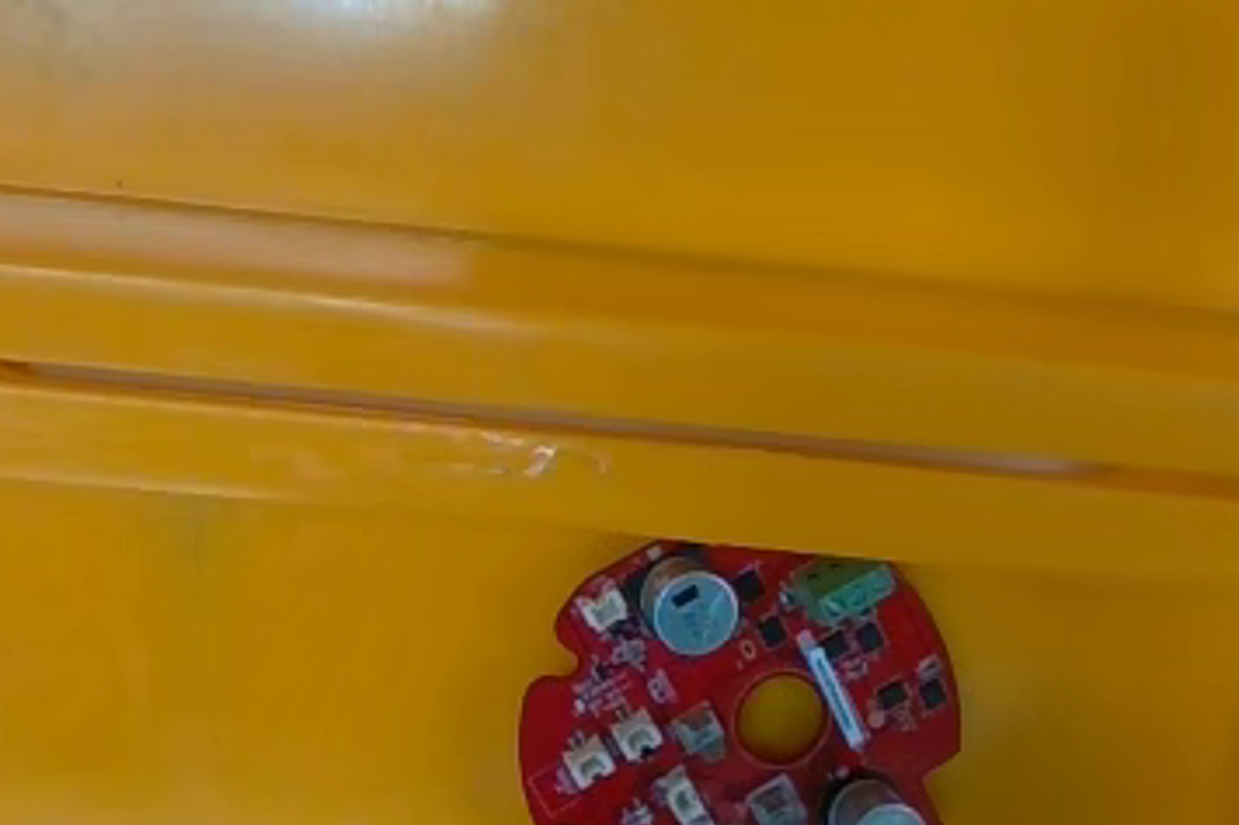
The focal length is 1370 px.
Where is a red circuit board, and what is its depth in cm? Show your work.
Pixel: (607, 819)
Edge pixels: (520, 728), (936, 765)
Size in pixels = √((936 − 520)² + (765 − 728)²) = 418 px
Physical size ≈ 8.8 cm
Depth = focal length × physical size ÷ size in pixels = 1370 × 8.8 ÷ 418 = 28.8 cm
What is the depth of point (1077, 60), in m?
0.255
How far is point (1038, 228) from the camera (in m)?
0.262
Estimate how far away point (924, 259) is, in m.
0.264
